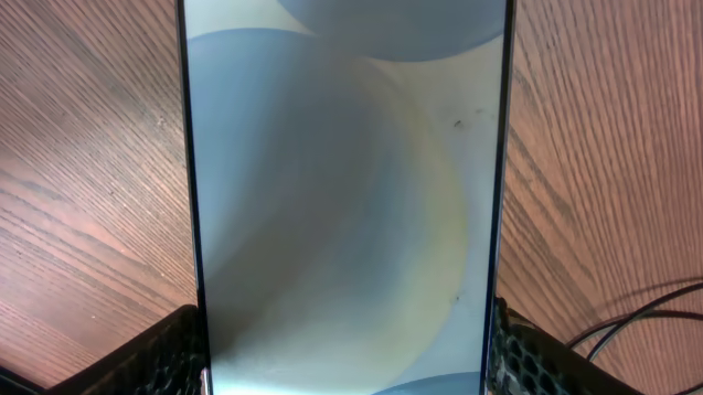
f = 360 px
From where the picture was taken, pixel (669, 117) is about 8.4 in away.
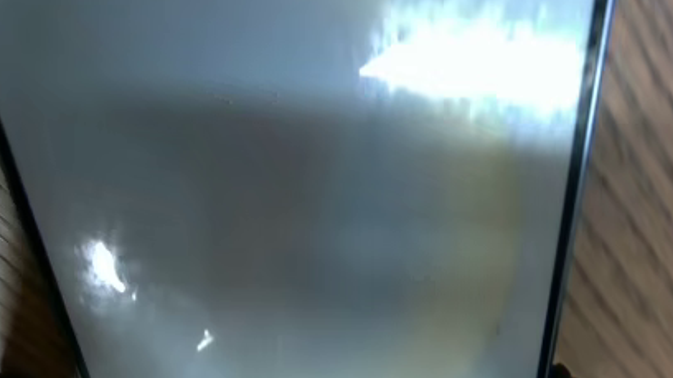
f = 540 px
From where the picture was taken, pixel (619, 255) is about 3.6 in away.
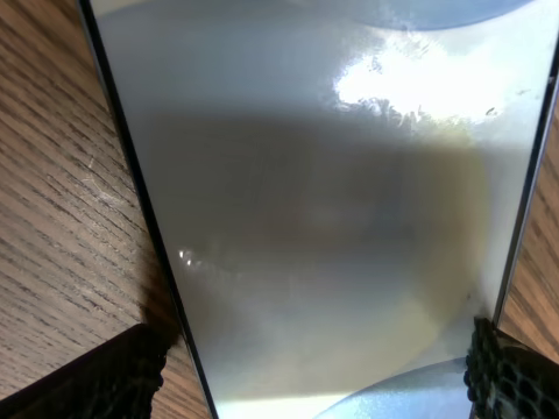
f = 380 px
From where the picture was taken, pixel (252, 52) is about 2.7 in away.
